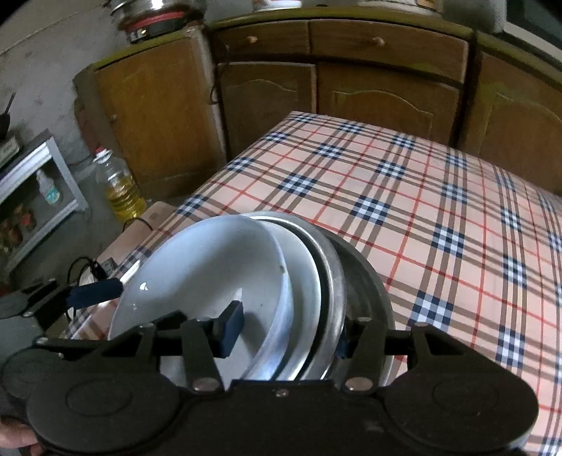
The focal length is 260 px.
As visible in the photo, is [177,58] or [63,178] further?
[63,178]

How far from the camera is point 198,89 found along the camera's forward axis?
30.03 inches

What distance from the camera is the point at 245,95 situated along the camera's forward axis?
0.746 meters

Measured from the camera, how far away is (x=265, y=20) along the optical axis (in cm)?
51.3

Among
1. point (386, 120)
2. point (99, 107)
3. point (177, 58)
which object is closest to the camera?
point (386, 120)

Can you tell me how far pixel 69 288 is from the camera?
0.518ft

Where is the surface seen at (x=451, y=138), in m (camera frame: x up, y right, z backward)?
(0.260, 0.410, -0.499)

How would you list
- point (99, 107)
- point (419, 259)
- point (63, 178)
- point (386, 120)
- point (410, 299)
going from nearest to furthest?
point (410, 299), point (419, 259), point (386, 120), point (99, 107), point (63, 178)

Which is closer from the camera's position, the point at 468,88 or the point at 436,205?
the point at 436,205

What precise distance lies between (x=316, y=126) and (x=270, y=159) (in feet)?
0.465

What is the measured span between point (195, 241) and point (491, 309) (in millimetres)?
276

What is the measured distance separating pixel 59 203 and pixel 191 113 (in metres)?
0.804

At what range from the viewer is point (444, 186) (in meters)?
0.315

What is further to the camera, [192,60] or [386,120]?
[192,60]

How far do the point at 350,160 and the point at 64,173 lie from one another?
1191 mm

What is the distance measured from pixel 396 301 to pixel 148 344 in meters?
0.210

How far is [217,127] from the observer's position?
2.966ft

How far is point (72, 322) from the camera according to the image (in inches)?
8.16

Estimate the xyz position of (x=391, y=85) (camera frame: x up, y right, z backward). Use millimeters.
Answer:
(380, 257, -496)

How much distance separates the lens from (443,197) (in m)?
0.301

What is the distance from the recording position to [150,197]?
1.053m

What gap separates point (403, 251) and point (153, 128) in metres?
0.943

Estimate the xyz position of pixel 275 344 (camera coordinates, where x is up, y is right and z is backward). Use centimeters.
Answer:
(-3.8, -0.3, -9.6)
